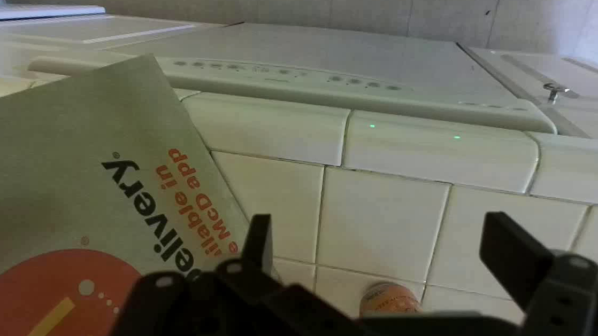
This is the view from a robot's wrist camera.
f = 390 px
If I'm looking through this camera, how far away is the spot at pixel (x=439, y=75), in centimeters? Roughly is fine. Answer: 58 centimeters
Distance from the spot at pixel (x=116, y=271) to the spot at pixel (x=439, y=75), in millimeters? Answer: 499 millimeters
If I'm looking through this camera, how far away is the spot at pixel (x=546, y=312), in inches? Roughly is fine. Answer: 3 inches
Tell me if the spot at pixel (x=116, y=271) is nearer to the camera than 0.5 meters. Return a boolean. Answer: True
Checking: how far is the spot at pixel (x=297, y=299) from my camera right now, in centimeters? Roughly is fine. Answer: 9 centimeters
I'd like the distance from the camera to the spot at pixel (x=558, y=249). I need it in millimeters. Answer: 343 millimeters
